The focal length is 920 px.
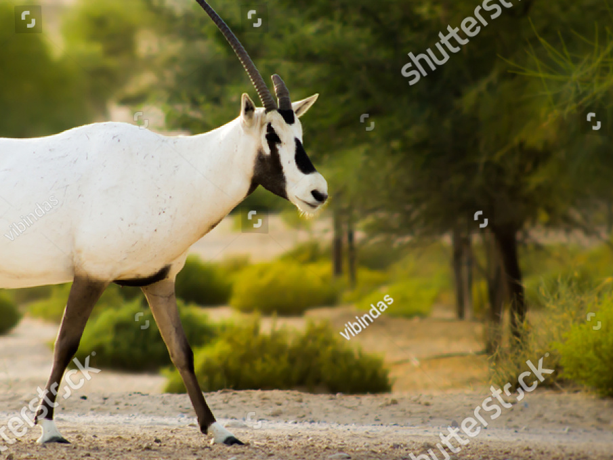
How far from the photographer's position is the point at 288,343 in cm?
1251

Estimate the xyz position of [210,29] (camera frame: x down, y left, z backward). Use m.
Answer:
(-2.77, 1.32, -12.79)

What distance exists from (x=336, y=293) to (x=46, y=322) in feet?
28.1

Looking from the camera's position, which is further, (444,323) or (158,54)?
(158,54)

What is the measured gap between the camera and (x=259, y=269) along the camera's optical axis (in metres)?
27.3

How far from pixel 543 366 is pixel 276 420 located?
3.09m

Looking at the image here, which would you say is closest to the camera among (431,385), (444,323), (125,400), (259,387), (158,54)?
(125,400)

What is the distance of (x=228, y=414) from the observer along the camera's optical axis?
878 centimetres

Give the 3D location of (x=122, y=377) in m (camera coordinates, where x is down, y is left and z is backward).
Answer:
(2.61, 3.27, -16.18)

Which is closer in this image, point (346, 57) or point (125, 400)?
point (125, 400)

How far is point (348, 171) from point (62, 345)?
40.4ft

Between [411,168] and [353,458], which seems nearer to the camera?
[353,458]

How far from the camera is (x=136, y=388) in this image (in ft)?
47.8

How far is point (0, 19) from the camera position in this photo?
109ft

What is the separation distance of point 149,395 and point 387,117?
5.83 metres

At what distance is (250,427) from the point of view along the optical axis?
8028 millimetres

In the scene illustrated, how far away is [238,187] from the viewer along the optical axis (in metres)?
6.47

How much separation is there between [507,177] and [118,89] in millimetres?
25373

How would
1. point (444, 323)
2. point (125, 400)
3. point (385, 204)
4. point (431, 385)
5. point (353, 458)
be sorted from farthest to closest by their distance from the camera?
point (444, 323) > point (385, 204) > point (431, 385) > point (125, 400) > point (353, 458)

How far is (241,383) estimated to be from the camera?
11.8m

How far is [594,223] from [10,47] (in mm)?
23312

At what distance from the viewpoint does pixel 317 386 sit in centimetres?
1219

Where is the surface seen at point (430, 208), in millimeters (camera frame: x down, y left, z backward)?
(-358, -2122, -16096)
